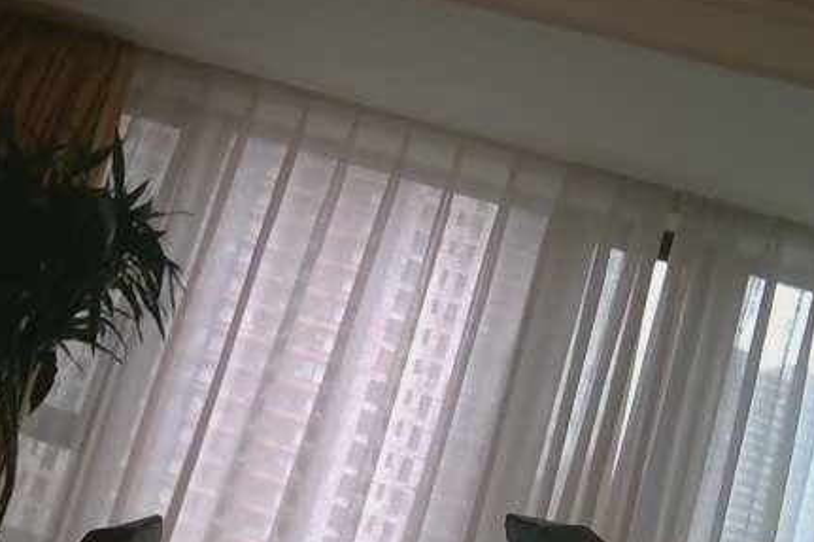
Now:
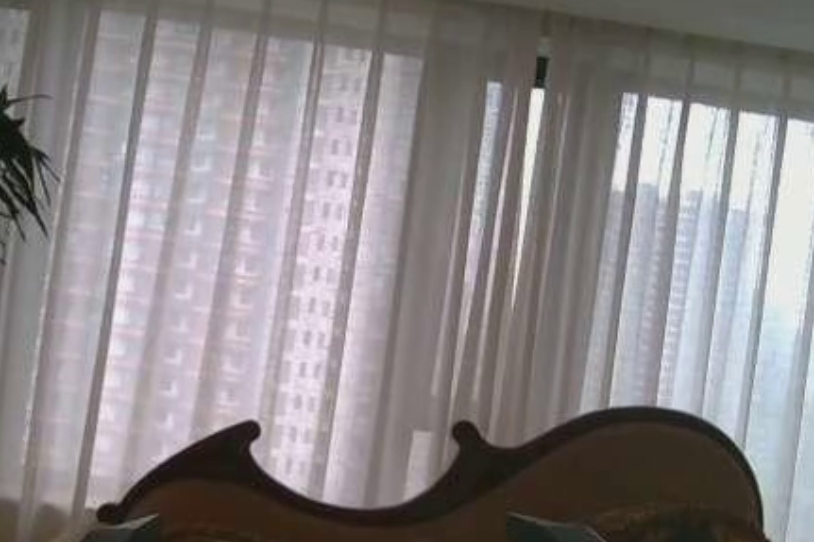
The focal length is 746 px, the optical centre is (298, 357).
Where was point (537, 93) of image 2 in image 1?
[660, 265]
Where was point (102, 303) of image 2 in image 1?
[202, 404]
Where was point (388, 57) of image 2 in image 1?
[513, 212]
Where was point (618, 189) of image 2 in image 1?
[737, 370]
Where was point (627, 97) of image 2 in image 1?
[755, 281]
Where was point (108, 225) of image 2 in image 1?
[220, 332]
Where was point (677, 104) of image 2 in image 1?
[807, 295]
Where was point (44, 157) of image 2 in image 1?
[175, 268]
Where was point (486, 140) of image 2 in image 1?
[603, 304]
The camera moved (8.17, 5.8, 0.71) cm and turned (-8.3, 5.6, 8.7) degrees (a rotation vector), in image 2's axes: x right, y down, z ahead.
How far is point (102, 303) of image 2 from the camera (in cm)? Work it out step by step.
Match in image 1: (202, 404)
Lens distortion: small
With the camera's turn undone = (202, 404) rotated by (8.3, -5.6, -8.7) degrees = (127, 316)
Shift in x = 127 − 102 = 25 px
Pixels from centre = 127 − 298 = -171 px
Depth = (focal length × move right − pixels from centre × move ahead) / shift = (746 × 8.17 − (-171) × 0.71) / 25 = (6094.82 − (-121.41)) / 25 = 6216.23 / 25 = 248.6 cm
